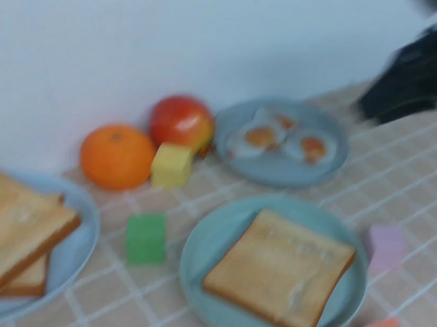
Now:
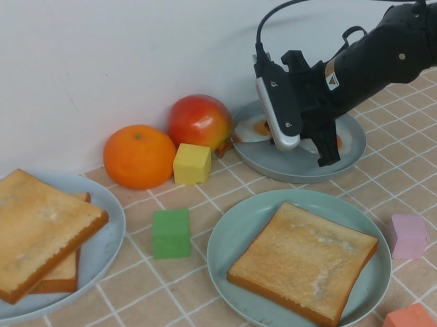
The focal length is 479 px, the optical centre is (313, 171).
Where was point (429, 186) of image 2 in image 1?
[409, 196]
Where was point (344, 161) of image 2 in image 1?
[327, 167]
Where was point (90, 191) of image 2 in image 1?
[65, 191]
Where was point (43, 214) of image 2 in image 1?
[13, 215]
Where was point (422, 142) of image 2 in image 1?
[405, 151]
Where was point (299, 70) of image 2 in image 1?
moved
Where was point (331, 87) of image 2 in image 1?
moved
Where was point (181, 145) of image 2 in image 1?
[161, 146]
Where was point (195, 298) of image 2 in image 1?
[167, 307]
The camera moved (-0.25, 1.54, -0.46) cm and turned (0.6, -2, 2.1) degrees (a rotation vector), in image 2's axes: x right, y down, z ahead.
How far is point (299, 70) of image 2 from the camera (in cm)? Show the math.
Match in image 1: it moved, so can't triangulate
Depth ≈ 55.0 cm
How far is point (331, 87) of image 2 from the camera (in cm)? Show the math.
Match in image 1: it moved, so can't triangulate
Depth ≈ 52.1 cm
